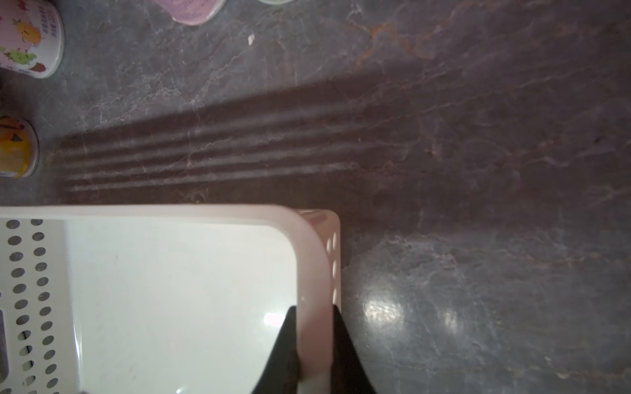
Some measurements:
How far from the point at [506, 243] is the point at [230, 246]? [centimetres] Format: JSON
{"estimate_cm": 18.4}
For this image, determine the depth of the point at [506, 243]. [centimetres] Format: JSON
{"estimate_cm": 13.3}
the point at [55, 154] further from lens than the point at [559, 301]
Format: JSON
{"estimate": true}
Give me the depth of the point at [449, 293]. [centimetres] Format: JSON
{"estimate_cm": 14.4}
